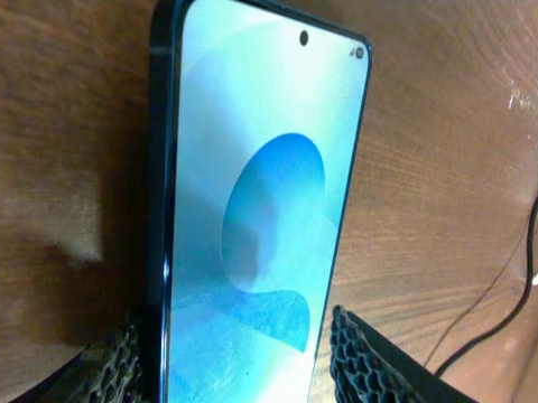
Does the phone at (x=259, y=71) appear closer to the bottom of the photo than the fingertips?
no

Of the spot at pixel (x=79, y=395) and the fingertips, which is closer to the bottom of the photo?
the spot at pixel (x=79, y=395)

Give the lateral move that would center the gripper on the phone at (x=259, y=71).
right: 0.005 metres

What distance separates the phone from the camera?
0.079 metres

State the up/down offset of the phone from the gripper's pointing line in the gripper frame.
up: 0.063 metres

